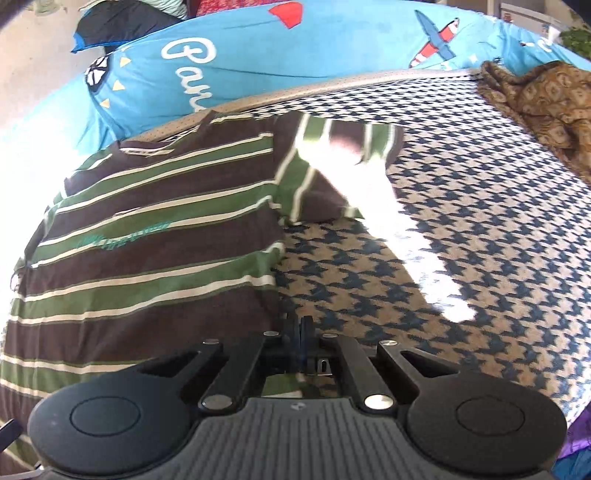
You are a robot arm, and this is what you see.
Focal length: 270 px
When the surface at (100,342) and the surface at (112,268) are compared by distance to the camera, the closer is the surface at (100,342).
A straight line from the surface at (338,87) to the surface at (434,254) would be 13.1 inches long.
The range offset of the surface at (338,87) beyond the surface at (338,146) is 4.0 inches.
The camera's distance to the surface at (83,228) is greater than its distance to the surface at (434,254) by 2.9 inches.
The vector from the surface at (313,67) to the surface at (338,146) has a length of 8.9 inches.
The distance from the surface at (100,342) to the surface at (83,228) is 6.7 inches.
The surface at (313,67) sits 15.1 inches from the camera.
